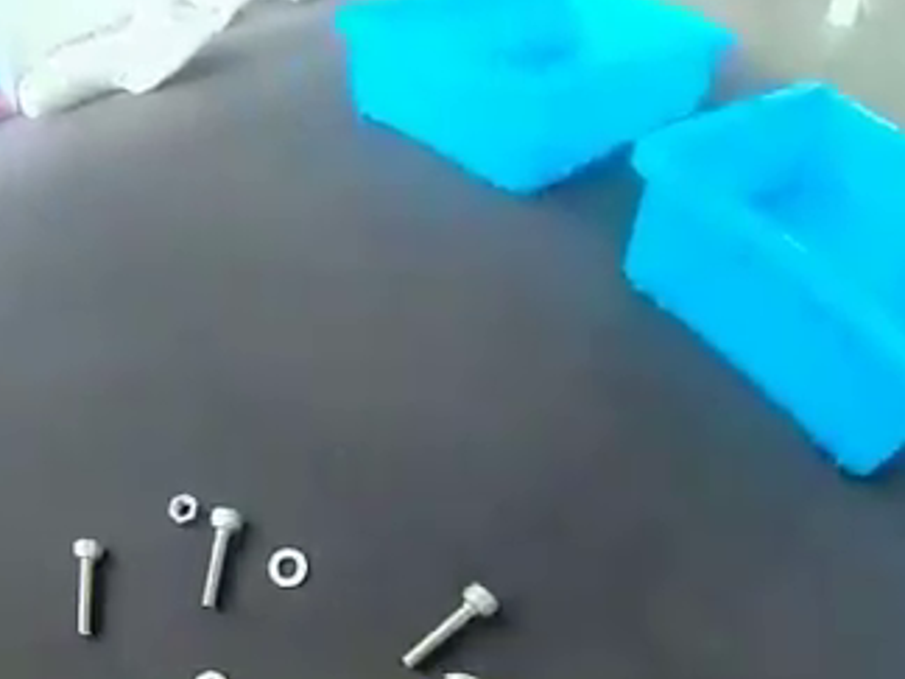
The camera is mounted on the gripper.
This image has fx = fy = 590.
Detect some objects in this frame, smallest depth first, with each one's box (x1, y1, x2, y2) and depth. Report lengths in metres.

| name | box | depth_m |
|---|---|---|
| silver metal washer | [268, 548, 310, 590] | 0.136 |
| white plastic bag | [17, 3, 229, 117] | 0.258 |

